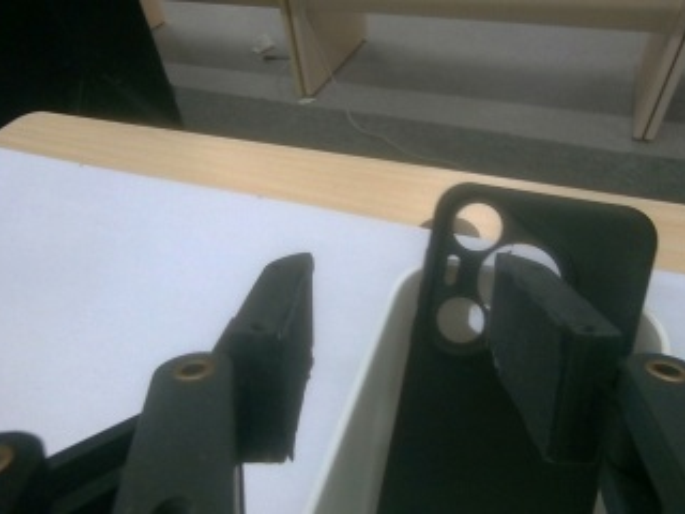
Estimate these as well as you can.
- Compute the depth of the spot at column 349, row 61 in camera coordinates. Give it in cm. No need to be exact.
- Its depth is about 201 cm.
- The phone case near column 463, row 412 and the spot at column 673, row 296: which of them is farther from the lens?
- The more distant is the spot at column 673, row 296.
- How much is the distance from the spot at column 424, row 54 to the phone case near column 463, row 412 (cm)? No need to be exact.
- The distance is about 206 cm.
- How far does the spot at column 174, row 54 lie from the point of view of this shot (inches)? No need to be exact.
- Looks like 88 in.
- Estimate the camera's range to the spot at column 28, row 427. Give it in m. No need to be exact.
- It's roughly 0.27 m from the lens.
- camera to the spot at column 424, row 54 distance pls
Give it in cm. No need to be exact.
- The camera is 199 cm from the spot at column 424, row 54.
